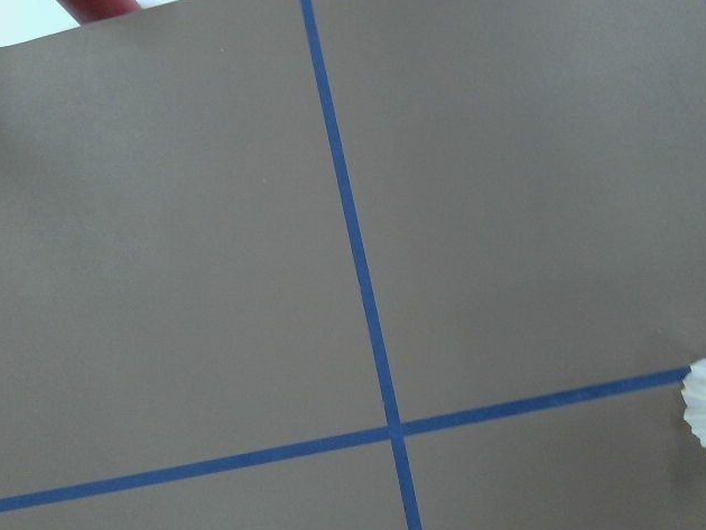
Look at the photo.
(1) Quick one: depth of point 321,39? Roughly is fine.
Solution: ~48 cm
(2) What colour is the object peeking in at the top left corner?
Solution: It is red.
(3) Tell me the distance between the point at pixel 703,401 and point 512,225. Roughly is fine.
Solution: ~19 cm
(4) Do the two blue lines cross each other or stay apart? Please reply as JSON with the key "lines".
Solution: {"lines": "cross"}
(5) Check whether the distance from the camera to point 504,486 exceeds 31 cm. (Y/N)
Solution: Y
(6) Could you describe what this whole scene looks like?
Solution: A plain grey-brown surface fills most of the view, marked by two straight blue lines that cross in the lower part. Part of a white object with a scalloped edge shows at the right, and part of a red object shows at the top left.
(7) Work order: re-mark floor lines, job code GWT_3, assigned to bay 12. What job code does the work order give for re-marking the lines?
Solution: GWT_3
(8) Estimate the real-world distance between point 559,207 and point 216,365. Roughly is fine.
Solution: ~31 cm
